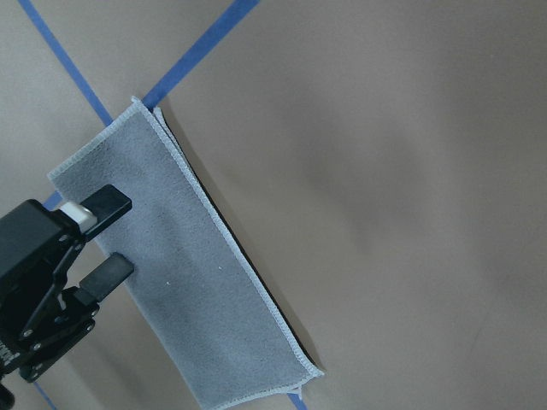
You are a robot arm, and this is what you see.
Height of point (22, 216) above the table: 10.0 cm.
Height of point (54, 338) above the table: 9.2 cm.
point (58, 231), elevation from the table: 9.3 cm.
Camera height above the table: 22.0 cm.
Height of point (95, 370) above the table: 0.0 cm.
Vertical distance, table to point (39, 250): 10.4 cm.
